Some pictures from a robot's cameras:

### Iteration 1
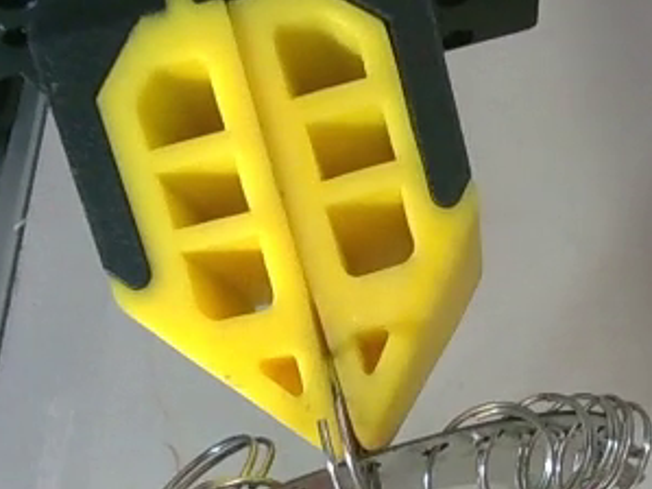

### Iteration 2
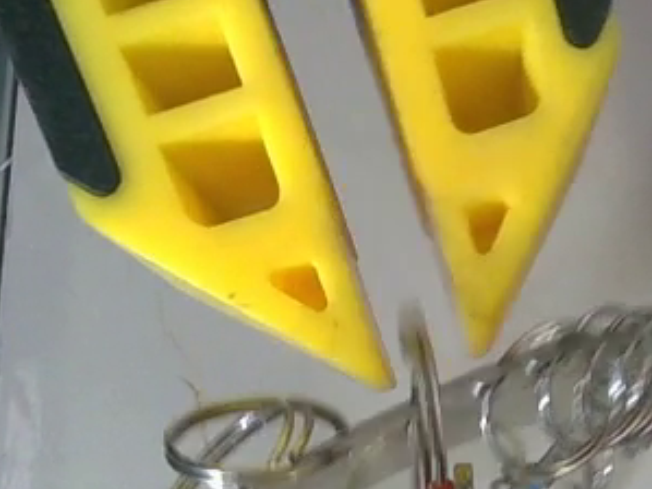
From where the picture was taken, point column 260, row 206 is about 10.5 centimetres away.
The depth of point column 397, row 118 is 9.5 centimetres.
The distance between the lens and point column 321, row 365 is 29.9 centimetres.
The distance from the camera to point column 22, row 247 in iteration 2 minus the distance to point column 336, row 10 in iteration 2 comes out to -6.1 centimetres.
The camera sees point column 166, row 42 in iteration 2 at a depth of 9.5 centimetres.
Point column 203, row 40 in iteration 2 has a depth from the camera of 9.5 centimetres.
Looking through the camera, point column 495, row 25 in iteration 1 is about 16.3 centimetres away.
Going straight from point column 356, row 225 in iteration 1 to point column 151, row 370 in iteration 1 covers 22.1 centimetres.
